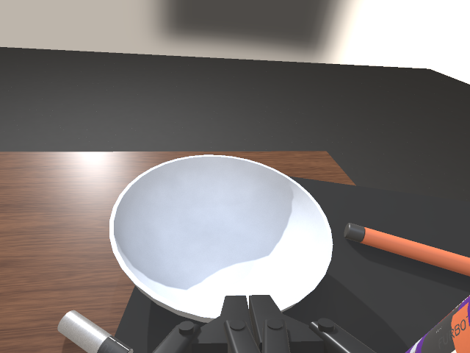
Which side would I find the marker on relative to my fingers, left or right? right
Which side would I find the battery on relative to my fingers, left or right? left
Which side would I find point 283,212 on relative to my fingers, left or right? right
